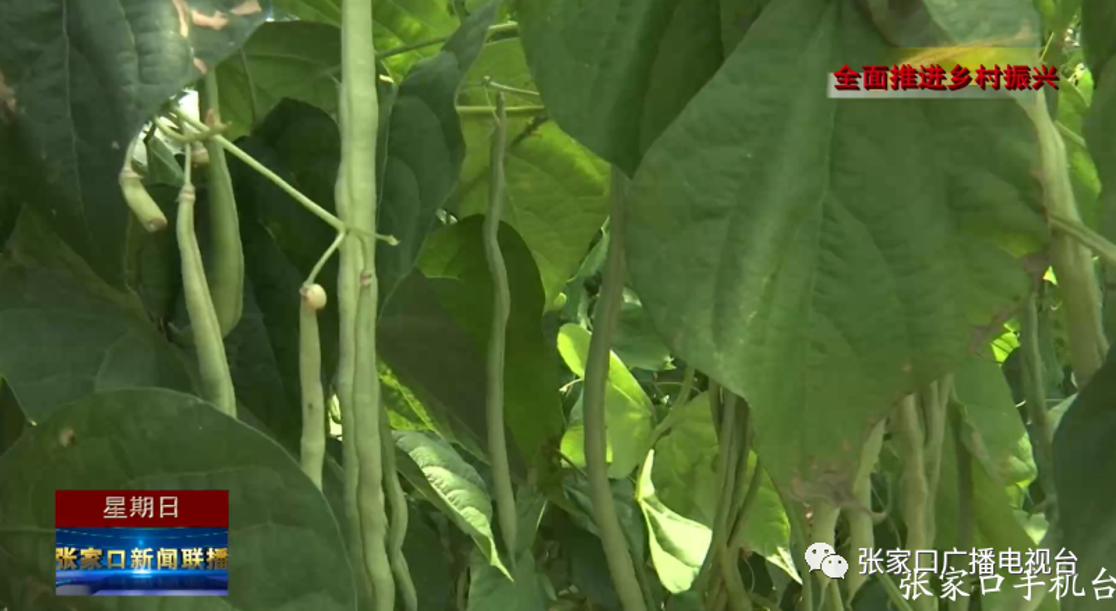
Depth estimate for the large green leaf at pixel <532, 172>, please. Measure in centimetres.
Close to 68.1 centimetres.

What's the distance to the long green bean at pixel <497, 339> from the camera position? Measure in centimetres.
54.9 centimetres, roughly.

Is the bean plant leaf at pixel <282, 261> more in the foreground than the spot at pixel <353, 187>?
No

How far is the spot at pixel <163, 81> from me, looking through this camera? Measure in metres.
0.424 metres, roughly.

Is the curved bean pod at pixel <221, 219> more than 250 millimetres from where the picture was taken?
Yes

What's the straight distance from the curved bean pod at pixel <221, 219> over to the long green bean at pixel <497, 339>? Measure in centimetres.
Approximately 12.1 centimetres.

